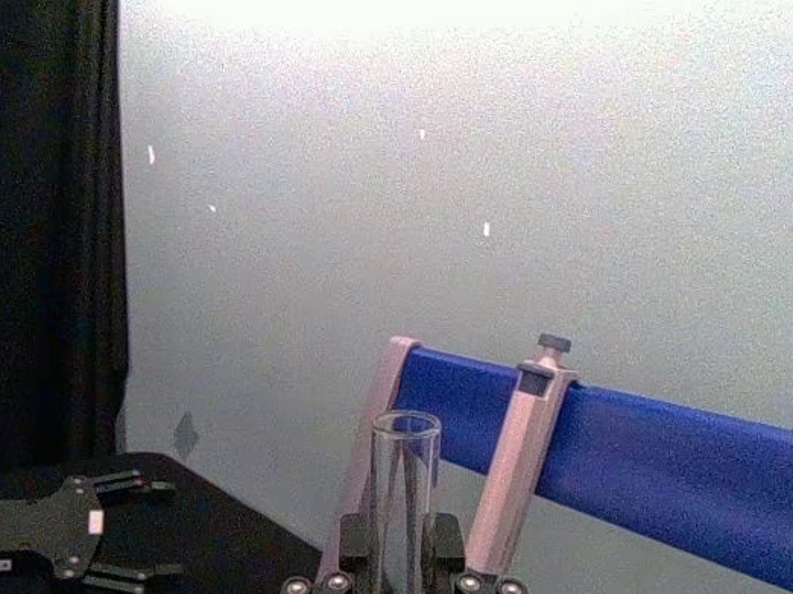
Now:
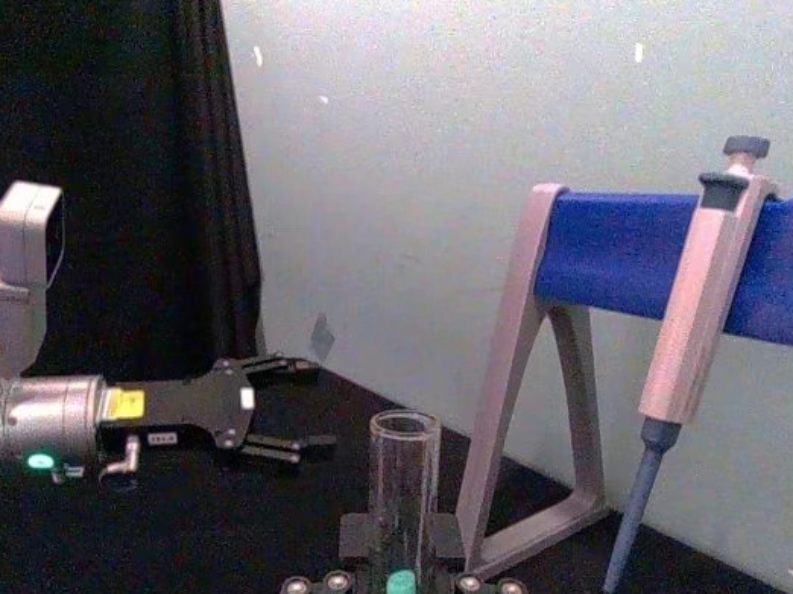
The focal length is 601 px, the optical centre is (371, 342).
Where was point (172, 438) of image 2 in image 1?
[6, 565]
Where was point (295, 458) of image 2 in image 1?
[139, 589]
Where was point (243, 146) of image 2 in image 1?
[125, 235]
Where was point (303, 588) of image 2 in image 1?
on the gripper
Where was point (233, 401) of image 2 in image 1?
[79, 525]
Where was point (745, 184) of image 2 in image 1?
[551, 375]
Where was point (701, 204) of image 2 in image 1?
[518, 387]
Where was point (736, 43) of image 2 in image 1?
[559, 238]
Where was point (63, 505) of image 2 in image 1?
out of view
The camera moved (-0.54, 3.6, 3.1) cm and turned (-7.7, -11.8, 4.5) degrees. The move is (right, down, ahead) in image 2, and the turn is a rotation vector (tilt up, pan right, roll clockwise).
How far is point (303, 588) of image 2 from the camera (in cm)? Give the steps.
In image 1: it moves with the camera, so can't triangulate
Estimated depth ≈ 13.5 cm
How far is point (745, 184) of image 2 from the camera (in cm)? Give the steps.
In image 1: (551, 375)
Lens distortion: small
With the camera's turn undone = (551, 375) rotated by (7.7, 11.8, -4.5) degrees = (697, 272)
Disparity in y = 272 - 184 = 88 px
Pixels from centre = 272 - 342 = -70 px
Depth = (focal length · move down - pixels from centre · move ahead) / disparity = (601 · 3.6 - (-70) · 3.1) / 88 = (2163.6 - (-217)) / 88 = 2380.6 / 88 = 27.1 cm
